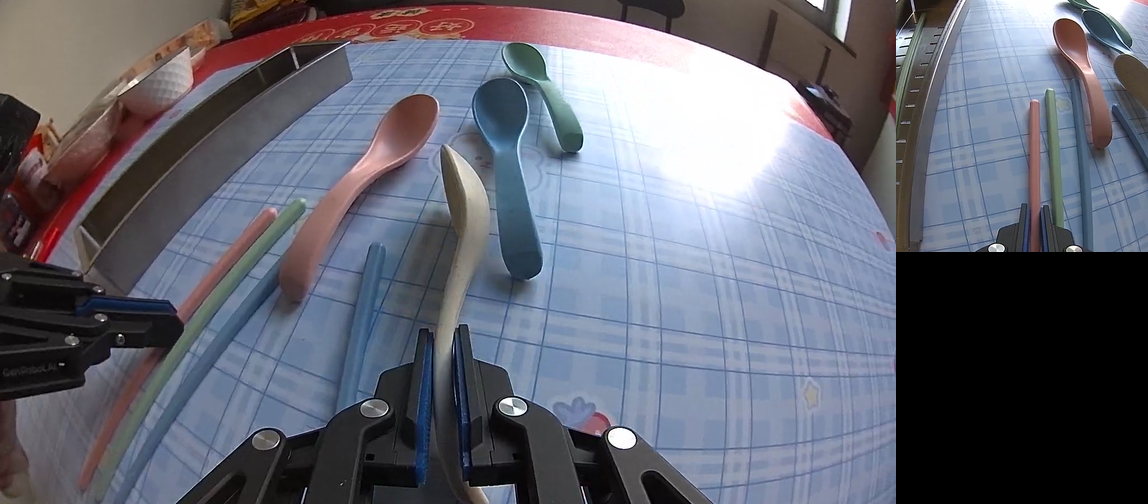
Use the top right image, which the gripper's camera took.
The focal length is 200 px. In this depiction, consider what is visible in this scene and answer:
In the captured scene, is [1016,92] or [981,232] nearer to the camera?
[981,232]

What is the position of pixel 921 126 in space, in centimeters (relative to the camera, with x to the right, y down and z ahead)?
(-5.7, -0.1, 10.6)

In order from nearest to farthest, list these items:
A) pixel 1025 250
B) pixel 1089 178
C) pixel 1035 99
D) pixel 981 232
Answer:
1. pixel 1025 250
2. pixel 981 232
3. pixel 1089 178
4. pixel 1035 99

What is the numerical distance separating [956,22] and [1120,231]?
226mm

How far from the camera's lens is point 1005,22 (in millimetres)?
223

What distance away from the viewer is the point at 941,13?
0.734 feet

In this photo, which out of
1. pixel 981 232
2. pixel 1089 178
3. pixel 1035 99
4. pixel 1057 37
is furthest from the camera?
pixel 1057 37

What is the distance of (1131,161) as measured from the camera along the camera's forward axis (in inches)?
6.00

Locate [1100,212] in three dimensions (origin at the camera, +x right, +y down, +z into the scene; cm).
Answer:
(5.6, 6.0, 12.8)

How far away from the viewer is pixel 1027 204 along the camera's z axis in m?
0.120

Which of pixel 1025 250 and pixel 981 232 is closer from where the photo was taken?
pixel 1025 250

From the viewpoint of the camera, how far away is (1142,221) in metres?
0.127

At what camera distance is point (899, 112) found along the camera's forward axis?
0.147 m

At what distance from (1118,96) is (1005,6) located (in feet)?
0.615

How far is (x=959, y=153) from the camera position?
137mm

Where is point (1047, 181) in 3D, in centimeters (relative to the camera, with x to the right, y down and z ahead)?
(1.7, 3.8, 13.5)

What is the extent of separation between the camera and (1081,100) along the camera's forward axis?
16.8 cm

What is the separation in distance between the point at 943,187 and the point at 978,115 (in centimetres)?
5.9

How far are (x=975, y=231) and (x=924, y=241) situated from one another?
3.5 centimetres

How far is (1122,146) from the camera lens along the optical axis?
15.8 cm

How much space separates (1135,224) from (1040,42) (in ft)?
0.643

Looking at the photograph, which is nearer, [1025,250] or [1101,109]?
[1025,250]

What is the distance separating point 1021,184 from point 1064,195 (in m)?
0.031
